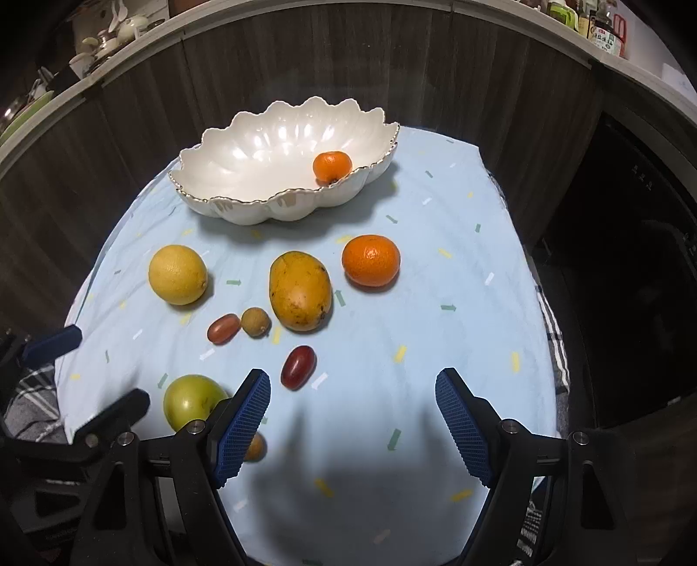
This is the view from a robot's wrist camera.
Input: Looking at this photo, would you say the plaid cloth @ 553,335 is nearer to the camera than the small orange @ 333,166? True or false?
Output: True.
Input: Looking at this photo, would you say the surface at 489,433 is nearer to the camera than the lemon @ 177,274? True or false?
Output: True.
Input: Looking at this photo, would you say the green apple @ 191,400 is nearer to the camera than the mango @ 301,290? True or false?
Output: True.
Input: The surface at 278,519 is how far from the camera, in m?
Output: About 0.128 metres.
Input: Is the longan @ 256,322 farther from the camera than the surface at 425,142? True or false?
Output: False.
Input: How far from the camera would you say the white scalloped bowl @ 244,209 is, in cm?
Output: About 21.4 centimetres.
